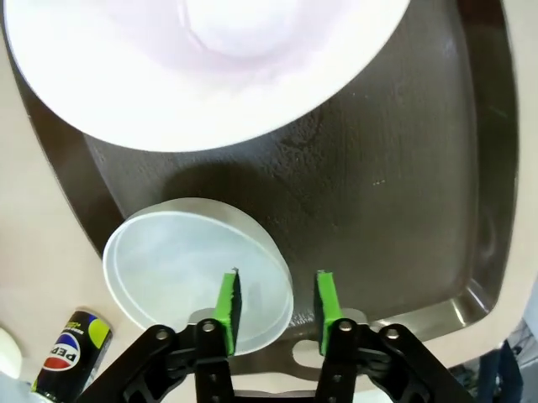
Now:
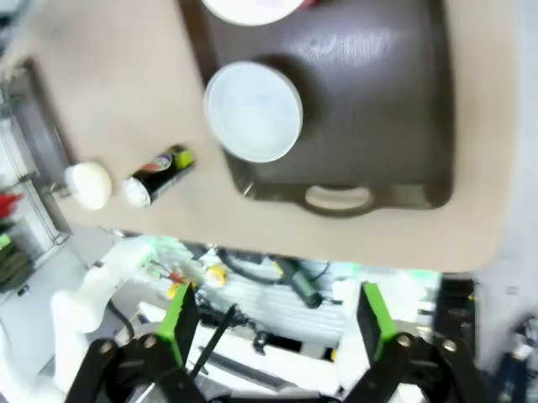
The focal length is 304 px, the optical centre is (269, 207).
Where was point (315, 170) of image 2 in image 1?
[301, 322]
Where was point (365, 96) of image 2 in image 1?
[378, 210]
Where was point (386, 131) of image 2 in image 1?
[409, 251]
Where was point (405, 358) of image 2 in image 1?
on the gripper
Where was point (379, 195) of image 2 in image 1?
hidden
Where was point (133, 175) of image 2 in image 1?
[36, 385]
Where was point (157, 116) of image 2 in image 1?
[39, 273]
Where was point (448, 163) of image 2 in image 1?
[494, 268]
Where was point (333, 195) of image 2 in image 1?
hidden
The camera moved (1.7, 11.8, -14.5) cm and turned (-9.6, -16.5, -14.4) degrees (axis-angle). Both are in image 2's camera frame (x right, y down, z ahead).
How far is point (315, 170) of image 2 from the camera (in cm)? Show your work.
Same point in image 1: (301, 322)
Lens distortion: too large to triangulate
Depth: about 38.9 cm
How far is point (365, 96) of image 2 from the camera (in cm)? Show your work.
Same point in image 1: (378, 210)
Lens distortion: too large to triangulate
Depth: about 30.6 cm
